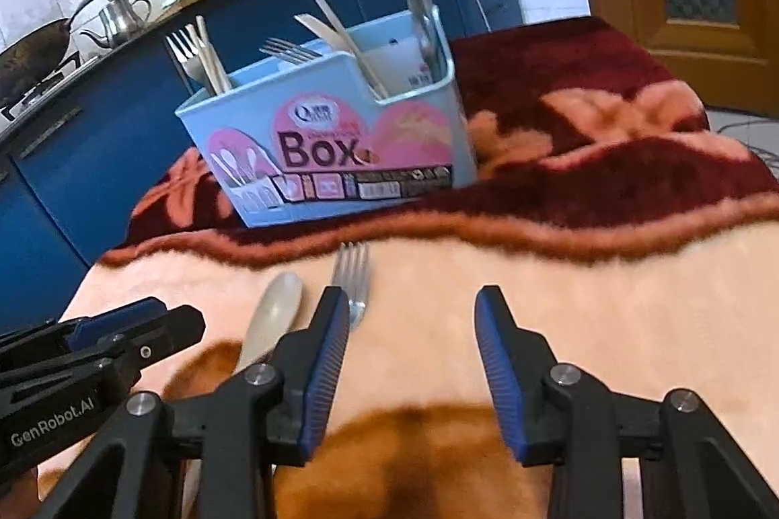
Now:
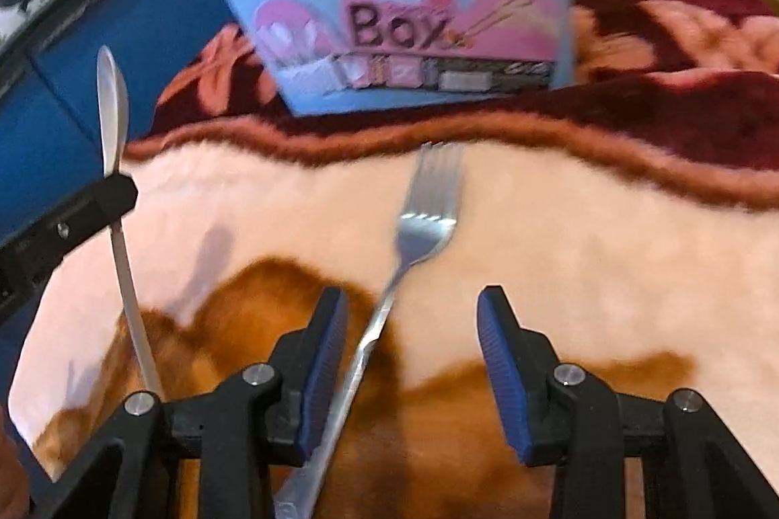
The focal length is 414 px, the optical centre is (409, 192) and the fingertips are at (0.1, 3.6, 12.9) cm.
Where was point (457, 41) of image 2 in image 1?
[367, 157]
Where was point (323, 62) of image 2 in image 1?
[263, 182]
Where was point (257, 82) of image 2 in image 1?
[216, 199]
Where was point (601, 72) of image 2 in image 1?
[504, 167]
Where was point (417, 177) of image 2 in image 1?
[336, 271]
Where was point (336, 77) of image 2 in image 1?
[275, 194]
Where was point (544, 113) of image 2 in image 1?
[443, 210]
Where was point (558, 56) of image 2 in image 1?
[453, 159]
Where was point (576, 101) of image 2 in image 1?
[475, 196]
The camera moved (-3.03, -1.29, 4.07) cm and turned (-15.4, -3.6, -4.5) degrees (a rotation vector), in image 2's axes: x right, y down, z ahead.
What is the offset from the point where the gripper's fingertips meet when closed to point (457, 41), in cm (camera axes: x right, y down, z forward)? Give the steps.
Same point in image 1: (367, 157)
Lens distortion: small
Without the rotation = (367, 157) rotated by (15.4, 3.6, 4.5) degrees = (399, 37)
Disparity in x = 399 - 457 = -58 px
Pixels from centre = 399 - 409 = -10 px
Depth = (focal length * move right - pixels from centre * move ahead) / disparity = (414 * (-3.03) - (-10) * 4.07) / (-58) = (-1254.42 - (-40.7)) / (-58) = -1213.72 / (-58) = 20.9 cm
Right of the camera ~ 2.6 cm
Down from the camera ~ -8.1 cm
Offset = (right, down, depth) - fingertips = (2.6, -8.1, 20.9) - (0.1, 3.6, 12.9) = (2.5, -11.7, 8.0) cm
Between the fingers? no
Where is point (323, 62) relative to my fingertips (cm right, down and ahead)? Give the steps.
Same point in image 1: (263, 182)
Lens distortion: too large to triangulate
Depth ~ 22.9 cm
Right of the camera ~ -5.0 cm
Down from the camera ~ -7.5 cm
Offset = (right, down, depth) - fingertips = (-5.0, -7.5, 22.9) - (0.1, 3.6, 12.9) = (-5.1, -11.1, 10.0) cm
Between the fingers? no
